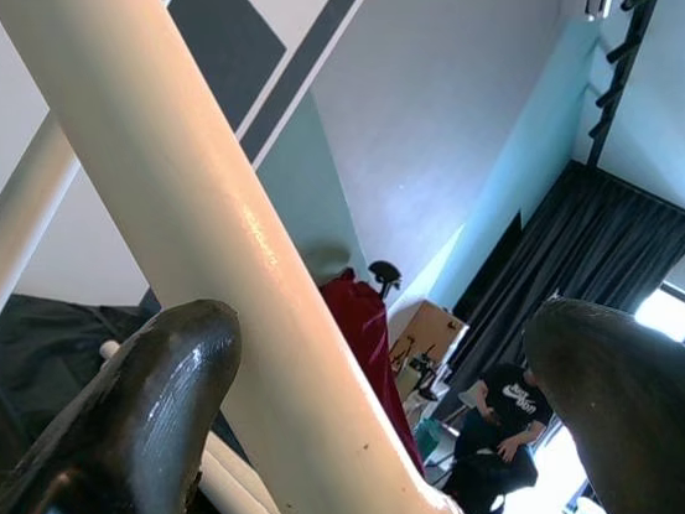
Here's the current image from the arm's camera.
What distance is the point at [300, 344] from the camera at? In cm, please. Approximately 10.2 centimeters
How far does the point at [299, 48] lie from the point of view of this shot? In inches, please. Approximately 40.8 inches
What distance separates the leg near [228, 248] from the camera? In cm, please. Approximately 10.3 centimeters
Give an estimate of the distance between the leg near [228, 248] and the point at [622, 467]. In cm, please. Approximately 7.9 centimeters
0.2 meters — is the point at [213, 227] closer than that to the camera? Yes
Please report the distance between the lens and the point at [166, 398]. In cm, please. Approximately 6.7 centimeters
